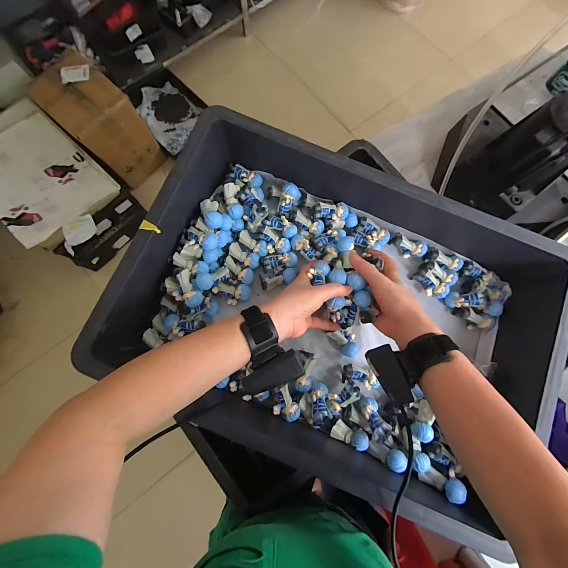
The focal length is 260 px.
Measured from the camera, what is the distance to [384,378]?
0.325 meters

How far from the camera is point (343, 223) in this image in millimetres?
472

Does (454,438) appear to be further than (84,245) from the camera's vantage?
No

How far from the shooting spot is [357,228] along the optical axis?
0.472 meters

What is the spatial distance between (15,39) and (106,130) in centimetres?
116.6

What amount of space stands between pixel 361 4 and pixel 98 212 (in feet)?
6.471

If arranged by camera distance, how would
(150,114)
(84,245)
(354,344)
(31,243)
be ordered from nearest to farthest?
(354,344) → (31,243) → (84,245) → (150,114)

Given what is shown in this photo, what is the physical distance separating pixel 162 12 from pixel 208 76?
1.124 feet

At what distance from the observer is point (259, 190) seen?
1.522ft

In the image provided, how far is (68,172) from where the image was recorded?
1.098 meters

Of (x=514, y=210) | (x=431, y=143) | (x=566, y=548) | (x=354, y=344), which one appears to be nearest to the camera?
(x=566, y=548)

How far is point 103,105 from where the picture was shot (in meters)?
1.062

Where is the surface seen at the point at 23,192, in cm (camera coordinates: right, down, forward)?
(-98.1, -34.5, 99.6)

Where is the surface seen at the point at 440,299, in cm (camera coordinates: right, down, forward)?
(27.7, 2.7, 46.7)

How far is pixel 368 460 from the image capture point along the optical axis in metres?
0.389

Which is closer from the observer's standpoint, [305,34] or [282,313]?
[282,313]

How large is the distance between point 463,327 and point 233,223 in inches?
17.29

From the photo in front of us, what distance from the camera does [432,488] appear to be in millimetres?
379

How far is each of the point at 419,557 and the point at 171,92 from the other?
214.7cm

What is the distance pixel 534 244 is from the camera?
0.385 metres

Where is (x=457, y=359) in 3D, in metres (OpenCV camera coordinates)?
(0.189, 0.082, 0.288)

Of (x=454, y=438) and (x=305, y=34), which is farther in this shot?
(x=305, y=34)

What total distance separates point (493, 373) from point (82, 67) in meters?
1.589
